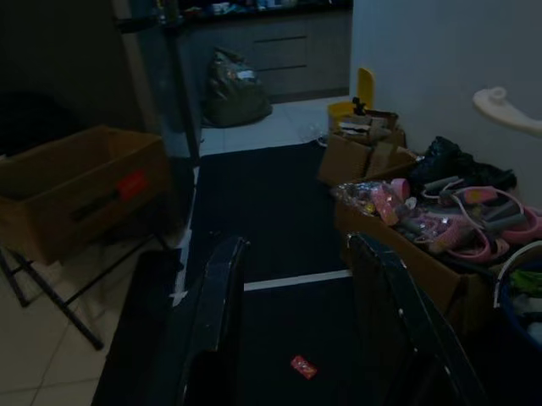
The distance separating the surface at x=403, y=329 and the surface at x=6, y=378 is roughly one hundred thirty-six centimetres.
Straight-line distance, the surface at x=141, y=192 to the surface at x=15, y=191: thirty-five centimetres.
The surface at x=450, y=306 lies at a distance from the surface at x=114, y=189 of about ninety-one centimetres.
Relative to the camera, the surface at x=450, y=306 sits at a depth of eighty-three centimetres.
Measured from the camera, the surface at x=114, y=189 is ninety-three centimetres away.
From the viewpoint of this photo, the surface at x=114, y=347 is one hundred seven centimetres away.
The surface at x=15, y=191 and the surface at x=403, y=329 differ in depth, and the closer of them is the surface at x=403, y=329.
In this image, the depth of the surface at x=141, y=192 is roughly one hundred two centimetres.
